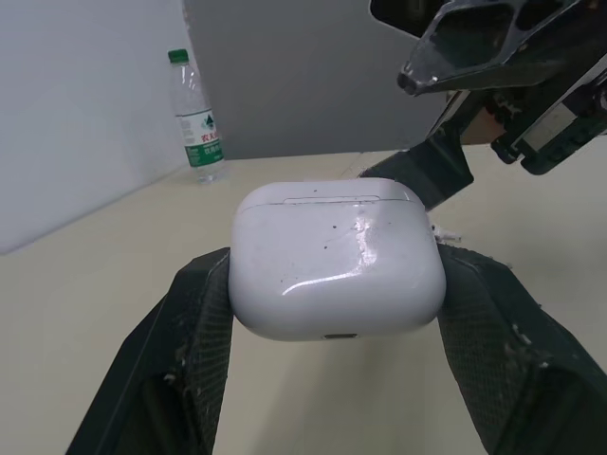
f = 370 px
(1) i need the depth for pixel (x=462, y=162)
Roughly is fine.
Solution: 14 cm
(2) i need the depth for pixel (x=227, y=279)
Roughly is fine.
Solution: 9 cm
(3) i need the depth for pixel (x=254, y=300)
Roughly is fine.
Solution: 8 cm
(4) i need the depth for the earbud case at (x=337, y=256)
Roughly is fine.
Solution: 9 cm
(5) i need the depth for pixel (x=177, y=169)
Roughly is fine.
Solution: 80 cm
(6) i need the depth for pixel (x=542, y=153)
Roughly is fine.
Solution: 13 cm
